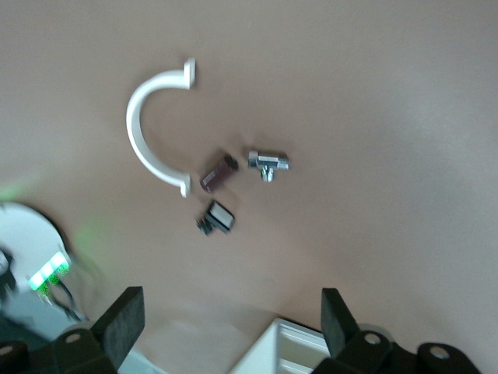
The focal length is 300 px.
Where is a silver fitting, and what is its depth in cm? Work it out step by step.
Pixel: (267, 161)
Endpoints: (266, 181), (269, 153)
Apparent size = sqrt((269 - 266)^2 + (181 - 153)^2) = 28 px
True size ≈ 4.1 cm
Depth = focal length * true size / apparent size = 300 * 4.1 / 28 = 43.9 cm
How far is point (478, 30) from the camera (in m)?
0.324
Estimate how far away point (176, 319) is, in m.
0.709
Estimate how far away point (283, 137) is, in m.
0.424
